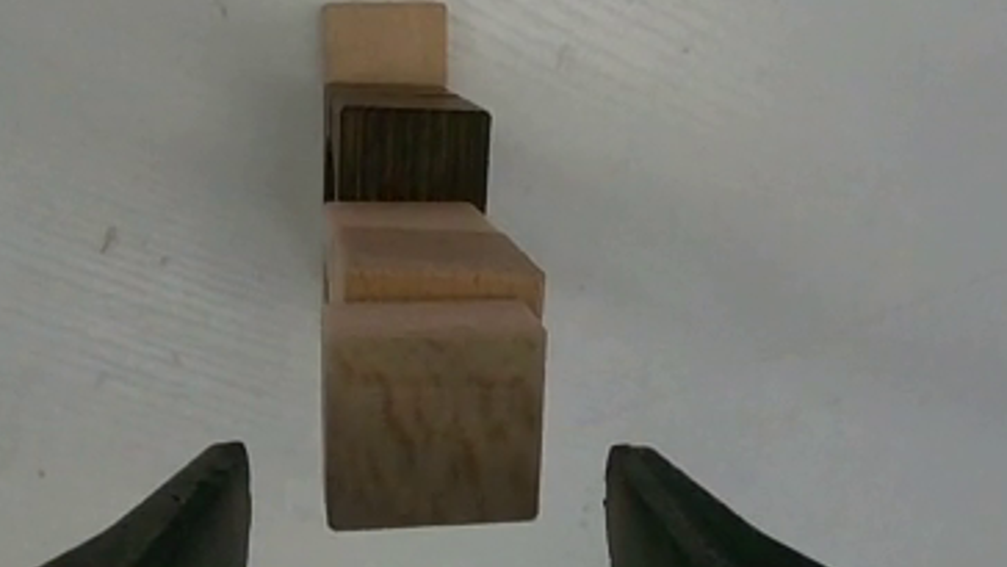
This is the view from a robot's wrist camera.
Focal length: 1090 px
As seen in the frame, should the tan cube at <430, 383> be carried up or down to reach the dark brown block at <399, 142>? up
Would the tan cube at <430, 383> be narrow enough for fingers opened to 3 inches? yes
